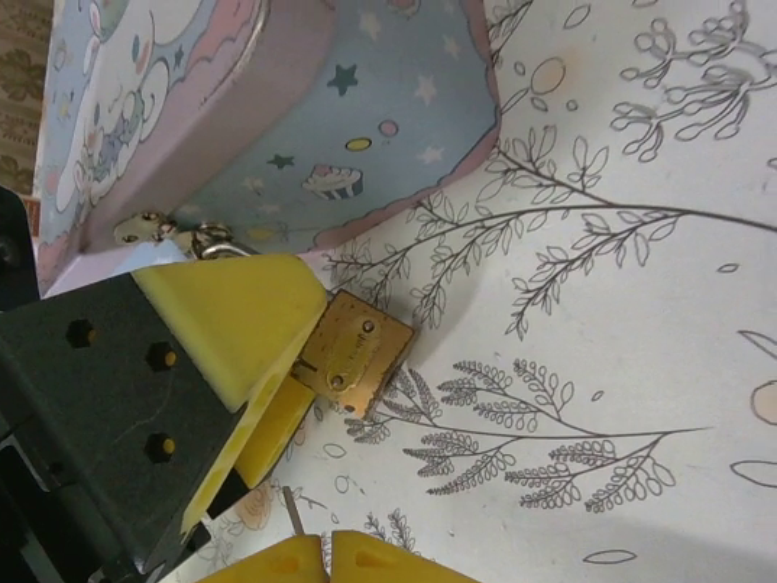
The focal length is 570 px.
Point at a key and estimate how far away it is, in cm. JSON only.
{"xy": [287, 508], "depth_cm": 20.5}
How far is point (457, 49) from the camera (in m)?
0.134
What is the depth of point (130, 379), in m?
0.109
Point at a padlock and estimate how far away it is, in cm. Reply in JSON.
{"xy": [353, 353], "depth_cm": 16.8}
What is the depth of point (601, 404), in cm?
12.0
